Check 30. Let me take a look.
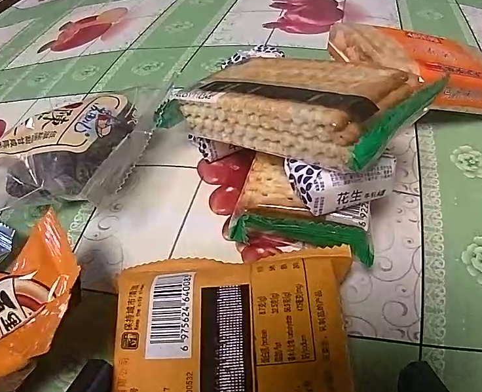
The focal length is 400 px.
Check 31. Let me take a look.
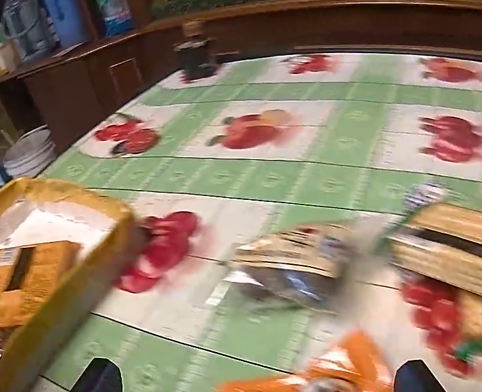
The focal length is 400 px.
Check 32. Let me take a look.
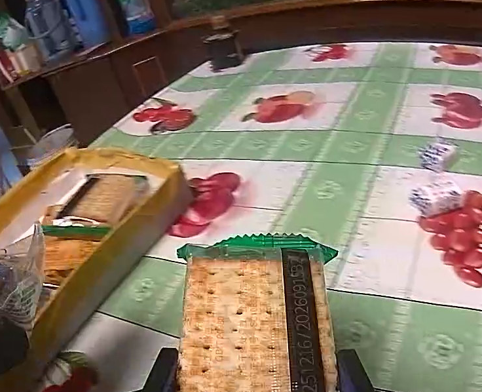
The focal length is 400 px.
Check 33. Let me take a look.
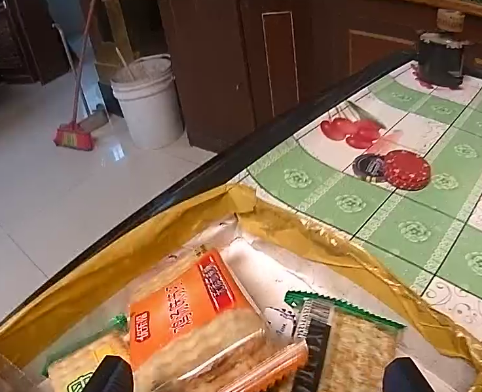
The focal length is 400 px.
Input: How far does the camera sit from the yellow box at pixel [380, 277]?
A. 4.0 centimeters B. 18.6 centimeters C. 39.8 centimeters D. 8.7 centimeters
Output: B
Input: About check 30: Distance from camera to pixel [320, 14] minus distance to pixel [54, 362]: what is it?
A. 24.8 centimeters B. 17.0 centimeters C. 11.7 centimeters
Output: B
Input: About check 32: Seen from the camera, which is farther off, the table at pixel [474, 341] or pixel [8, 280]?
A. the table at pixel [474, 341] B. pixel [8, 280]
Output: A
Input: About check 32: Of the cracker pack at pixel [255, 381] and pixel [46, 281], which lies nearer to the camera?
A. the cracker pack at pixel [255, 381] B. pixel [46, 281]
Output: A
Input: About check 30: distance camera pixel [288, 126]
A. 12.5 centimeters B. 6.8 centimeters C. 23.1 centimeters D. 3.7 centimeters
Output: A
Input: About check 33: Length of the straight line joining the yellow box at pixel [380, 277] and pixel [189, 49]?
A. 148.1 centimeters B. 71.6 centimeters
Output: A
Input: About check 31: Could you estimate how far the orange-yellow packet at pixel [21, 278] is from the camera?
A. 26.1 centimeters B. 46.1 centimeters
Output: A
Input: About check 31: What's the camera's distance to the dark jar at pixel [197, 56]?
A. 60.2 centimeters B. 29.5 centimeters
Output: A
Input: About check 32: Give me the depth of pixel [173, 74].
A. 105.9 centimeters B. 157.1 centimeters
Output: B
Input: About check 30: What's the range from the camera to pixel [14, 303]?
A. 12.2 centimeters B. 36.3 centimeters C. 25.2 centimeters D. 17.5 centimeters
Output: A
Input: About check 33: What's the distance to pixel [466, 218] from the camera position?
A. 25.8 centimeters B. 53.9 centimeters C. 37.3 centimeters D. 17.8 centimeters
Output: A
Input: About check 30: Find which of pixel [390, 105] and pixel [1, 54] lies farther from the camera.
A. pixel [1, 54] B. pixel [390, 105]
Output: A
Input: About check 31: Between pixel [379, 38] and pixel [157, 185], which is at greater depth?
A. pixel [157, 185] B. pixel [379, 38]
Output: B
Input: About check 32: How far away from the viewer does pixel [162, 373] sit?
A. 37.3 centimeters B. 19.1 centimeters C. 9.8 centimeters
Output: C
